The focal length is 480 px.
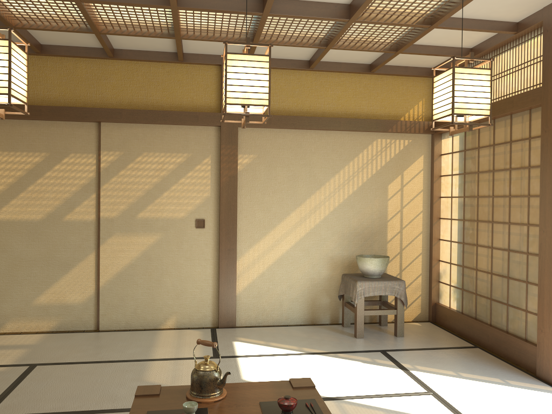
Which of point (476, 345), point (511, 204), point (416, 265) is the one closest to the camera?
point (511, 204)

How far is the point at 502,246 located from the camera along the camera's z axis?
177 inches

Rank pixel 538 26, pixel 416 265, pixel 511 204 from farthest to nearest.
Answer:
pixel 416 265 > pixel 511 204 > pixel 538 26

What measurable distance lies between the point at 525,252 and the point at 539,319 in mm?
605

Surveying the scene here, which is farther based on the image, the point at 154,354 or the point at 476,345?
the point at 476,345

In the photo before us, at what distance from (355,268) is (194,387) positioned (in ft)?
10.9

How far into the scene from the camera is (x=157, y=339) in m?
4.80

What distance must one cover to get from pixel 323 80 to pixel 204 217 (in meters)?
2.07

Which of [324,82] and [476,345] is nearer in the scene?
[476,345]

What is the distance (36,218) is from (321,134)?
3.22m

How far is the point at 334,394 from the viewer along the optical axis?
3.47 metres

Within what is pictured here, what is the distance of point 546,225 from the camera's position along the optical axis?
3803 millimetres

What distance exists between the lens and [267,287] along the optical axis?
17.8 ft

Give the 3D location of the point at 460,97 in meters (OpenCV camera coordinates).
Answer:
(0.95, -0.57, 2.46)

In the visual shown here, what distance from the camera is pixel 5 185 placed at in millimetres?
4985

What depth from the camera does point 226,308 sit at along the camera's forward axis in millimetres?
5266

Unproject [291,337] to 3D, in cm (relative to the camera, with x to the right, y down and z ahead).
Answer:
(16, 134, 493)

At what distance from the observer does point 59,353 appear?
14.1ft

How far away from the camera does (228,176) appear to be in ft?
17.2

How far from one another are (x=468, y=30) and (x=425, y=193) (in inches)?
76.8

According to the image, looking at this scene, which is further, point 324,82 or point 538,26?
point 324,82

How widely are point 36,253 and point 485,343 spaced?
466 centimetres

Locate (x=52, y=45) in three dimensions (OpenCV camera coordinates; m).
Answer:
(-2.31, -1.68, 4.95)
